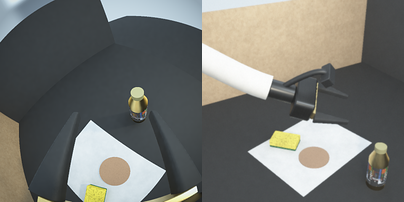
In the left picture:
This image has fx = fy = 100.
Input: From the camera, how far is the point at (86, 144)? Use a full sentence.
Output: The point at (86, 144) appears at a camera distance of 0.313 m.
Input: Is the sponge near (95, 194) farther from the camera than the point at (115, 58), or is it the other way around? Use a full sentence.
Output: Between the sponge near (95, 194) and the point at (115, 58), the object deeper in the scene is the point at (115, 58).
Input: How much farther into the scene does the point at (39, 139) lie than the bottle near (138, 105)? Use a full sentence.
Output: Taking the bottle near (138, 105) as the reference, the point at (39, 139) is farther away by 0.191 m.
